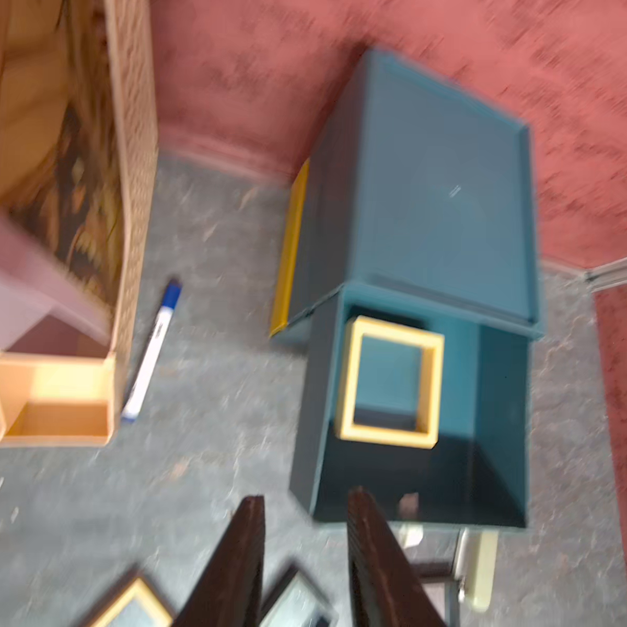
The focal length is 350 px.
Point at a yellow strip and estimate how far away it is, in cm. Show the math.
Pixel: (284, 314)
Opposite edges: (277, 332), (303, 163)
Size in pixels = sqrt((303 - 277)^2 + (332 - 163)^2) = 171 px
Actual size ≈ 20.1 cm
Distance from the camera = focal length * actual size / size in pixels = 350 * 20.1 / 171 = 41.1 cm
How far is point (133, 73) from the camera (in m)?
0.264
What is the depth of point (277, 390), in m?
0.435
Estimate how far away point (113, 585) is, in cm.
33.9
